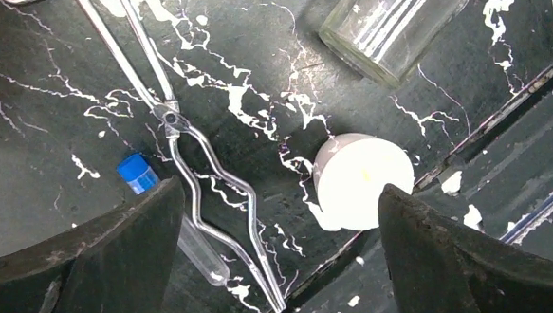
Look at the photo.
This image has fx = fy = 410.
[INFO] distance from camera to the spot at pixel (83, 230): 9.8 cm
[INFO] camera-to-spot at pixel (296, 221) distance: 23.0 cm
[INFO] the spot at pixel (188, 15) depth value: 18.6 cm
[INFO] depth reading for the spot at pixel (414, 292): 10.9 cm
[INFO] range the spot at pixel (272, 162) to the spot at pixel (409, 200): 10.6 cm
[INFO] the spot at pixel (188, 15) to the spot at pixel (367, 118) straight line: 10.5 cm
